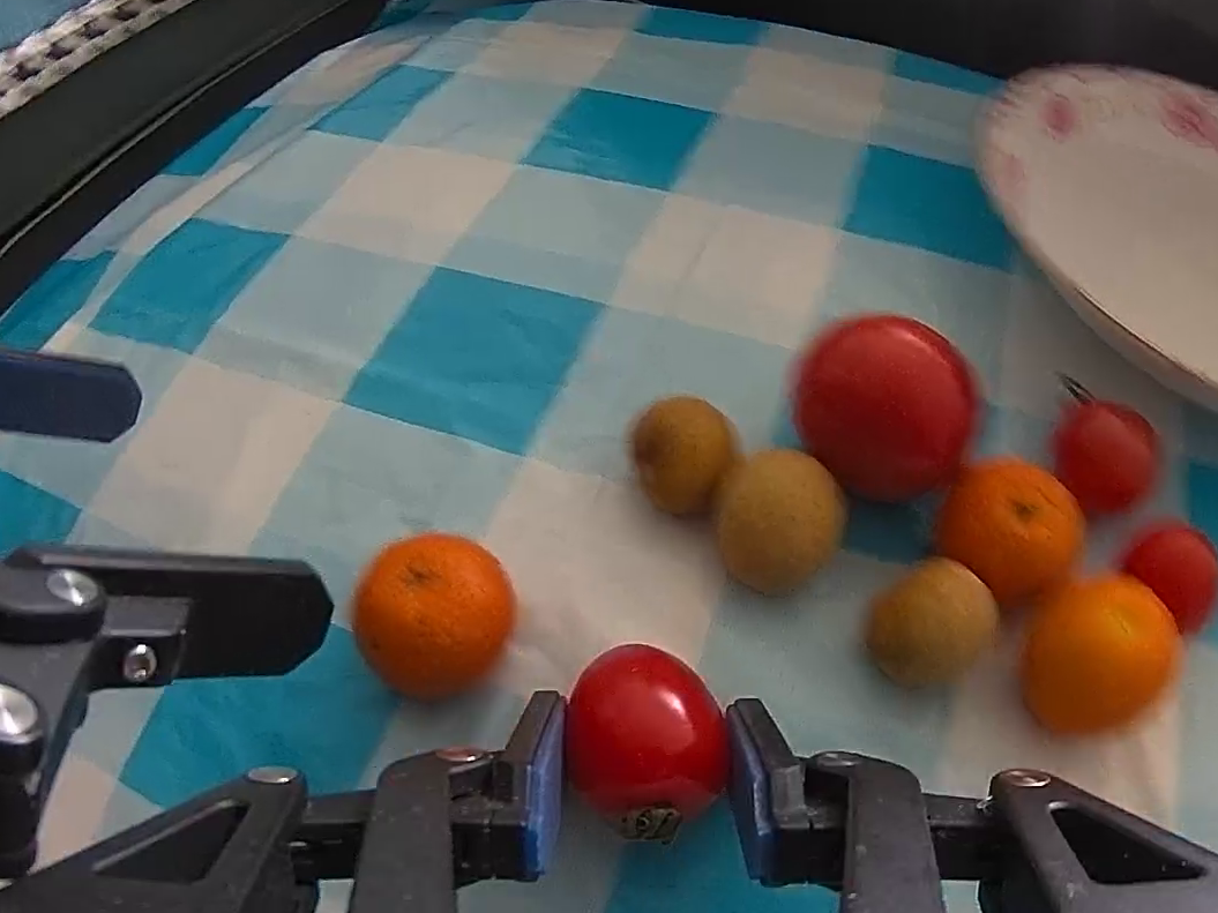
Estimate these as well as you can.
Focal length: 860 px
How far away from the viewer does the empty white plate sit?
around 22.9 cm
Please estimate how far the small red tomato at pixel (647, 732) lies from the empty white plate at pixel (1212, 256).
around 24.4 cm
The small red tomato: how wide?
around 2.8 cm
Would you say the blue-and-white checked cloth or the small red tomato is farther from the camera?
the blue-and-white checked cloth
